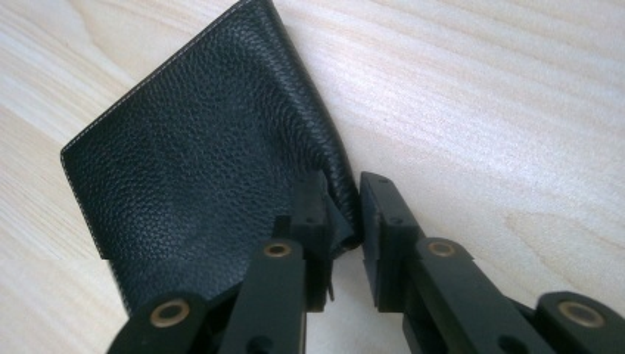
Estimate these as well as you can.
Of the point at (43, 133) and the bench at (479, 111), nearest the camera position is the bench at (479, 111).
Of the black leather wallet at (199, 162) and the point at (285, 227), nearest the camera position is the point at (285, 227).
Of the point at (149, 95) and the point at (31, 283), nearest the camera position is the point at (149, 95).
